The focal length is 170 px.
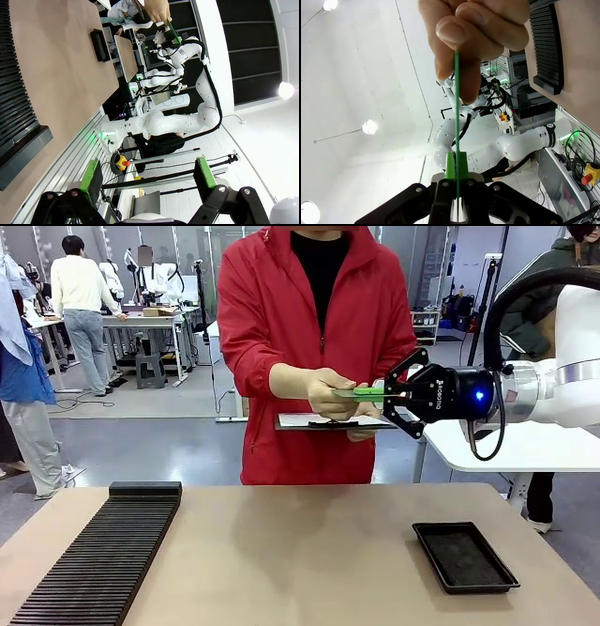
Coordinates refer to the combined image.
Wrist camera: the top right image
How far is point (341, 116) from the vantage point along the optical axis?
4.959m

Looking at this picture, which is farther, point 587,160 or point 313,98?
point 313,98

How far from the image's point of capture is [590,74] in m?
0.352

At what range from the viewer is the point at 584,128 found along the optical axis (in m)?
0.597

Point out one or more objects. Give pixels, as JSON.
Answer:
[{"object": "PCB", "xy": [457, 112]}]

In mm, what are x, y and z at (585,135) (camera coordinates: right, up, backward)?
(619, -92, -596)

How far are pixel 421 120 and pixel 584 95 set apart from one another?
5.597 metres

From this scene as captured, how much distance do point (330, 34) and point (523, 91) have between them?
5973 millimetres

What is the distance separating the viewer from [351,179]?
3979mm

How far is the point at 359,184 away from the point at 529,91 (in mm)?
4437

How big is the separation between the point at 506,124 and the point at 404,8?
452.2 cm

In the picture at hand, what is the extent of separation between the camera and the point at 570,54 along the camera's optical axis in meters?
0.420

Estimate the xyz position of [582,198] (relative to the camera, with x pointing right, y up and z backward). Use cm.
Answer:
(64.4, -40.7, -56.7)

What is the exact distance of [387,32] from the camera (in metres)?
4.486

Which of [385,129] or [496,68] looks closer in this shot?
[496,68]

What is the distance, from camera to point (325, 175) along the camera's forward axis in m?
3.824

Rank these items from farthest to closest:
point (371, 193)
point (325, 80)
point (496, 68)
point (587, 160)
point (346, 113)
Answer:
point (346, 113)
point (325, 80)
point (371, 193)
point (496, 68)
point (587, 160)

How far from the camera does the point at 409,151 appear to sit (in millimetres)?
4731
